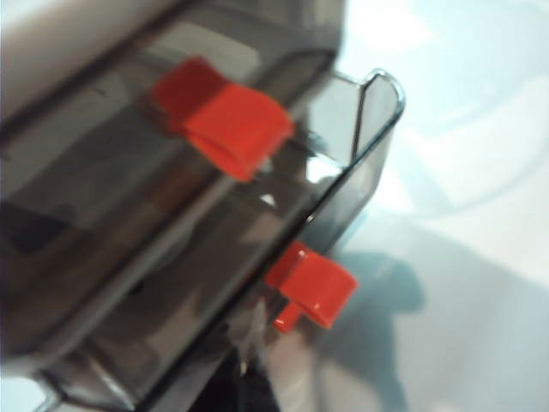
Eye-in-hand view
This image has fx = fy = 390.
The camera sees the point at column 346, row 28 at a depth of 30.7cm.
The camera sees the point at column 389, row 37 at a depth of 29.8cm.
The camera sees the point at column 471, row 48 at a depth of 28.5cm.
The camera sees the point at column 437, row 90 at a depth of 26.3cm.
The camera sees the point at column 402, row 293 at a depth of 18.7cm.
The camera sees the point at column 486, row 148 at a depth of 23.3cm.
